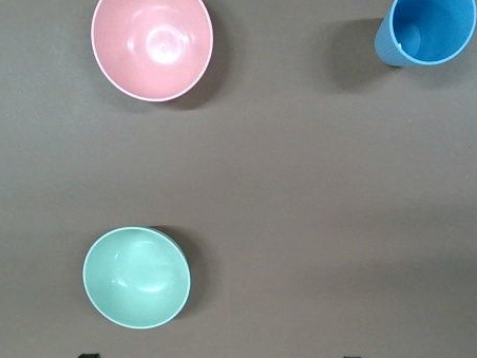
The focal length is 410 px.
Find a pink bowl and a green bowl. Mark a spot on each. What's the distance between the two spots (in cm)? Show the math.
Pink bowl: pixel (152, 27), depth ≈ 48.2 cm
Green bowl: pixel (136, 270), depth ≈ 55.4 cm
Offset across the image ≈ 30.0 cm
Depth offset = 55.4 - 48.2 = 7.2 cm
Distance = √(offset across the image² + depth offset²) = √(30.0² + 7.2²) = 30.9 cm
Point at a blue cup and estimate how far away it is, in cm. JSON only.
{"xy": [426, 27], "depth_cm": 46.6}
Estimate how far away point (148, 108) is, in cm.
51.7
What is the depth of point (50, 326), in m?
0.584
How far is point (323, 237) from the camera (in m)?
0.543
